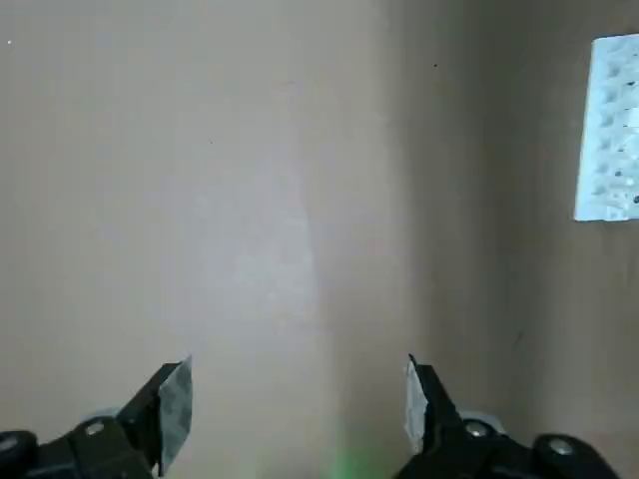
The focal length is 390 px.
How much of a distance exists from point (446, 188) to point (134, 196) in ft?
1.401

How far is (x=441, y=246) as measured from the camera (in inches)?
20.97

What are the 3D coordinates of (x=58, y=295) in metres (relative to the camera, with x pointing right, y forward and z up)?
(-0.401, 0.586, -0.078)

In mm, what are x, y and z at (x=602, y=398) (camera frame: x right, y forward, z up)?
(425, 581, -233)

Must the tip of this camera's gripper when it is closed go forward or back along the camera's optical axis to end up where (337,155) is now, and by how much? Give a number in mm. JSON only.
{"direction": "forward", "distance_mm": 352}

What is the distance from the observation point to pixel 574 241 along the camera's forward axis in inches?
20.49

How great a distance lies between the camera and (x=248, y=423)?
0.630 m

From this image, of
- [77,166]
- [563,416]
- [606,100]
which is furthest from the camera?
[563,416]

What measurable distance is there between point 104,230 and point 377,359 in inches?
17.46

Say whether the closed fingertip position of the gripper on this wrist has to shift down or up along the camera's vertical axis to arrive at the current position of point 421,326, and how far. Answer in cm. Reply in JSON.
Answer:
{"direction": "down", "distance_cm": 6.9}

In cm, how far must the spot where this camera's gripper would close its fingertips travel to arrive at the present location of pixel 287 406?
50.8

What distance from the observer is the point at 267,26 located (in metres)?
0.471

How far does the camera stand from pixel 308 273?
0.554 m

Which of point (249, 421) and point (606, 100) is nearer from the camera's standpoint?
point (606, 100)

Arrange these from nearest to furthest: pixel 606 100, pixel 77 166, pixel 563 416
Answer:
pixel 606 100 < pixel 77 166 < pixel 563 416

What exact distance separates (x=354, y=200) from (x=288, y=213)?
0.304 ft

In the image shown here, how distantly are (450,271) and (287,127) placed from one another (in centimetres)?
29.8

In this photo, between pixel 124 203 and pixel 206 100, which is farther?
pixel 124 203

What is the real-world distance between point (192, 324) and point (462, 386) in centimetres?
42.3

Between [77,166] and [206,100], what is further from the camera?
[77,166]

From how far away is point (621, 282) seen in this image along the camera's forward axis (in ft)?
1.744

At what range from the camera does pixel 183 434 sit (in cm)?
15.6

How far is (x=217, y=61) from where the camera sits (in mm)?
485

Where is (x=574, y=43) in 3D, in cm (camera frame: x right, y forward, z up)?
(30.1, 45.7, 24.0)

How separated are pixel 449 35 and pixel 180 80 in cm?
33.9

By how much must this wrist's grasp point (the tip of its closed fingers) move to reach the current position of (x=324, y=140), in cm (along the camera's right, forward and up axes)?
(1.3, 34.7, 18.7)

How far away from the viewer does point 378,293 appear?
0.556 metres
